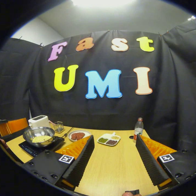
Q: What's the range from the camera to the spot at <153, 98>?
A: It's about 70.0 cm away.
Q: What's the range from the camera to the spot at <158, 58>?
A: It's about 65.3 cm away.
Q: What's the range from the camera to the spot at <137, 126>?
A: It's about 51.5 cm away.
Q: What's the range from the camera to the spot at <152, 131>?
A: It's about 69.4 cm away.
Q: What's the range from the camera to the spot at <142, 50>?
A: It's about 69.0 cm away.
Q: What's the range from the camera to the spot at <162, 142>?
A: It's about 61.7 cm away.
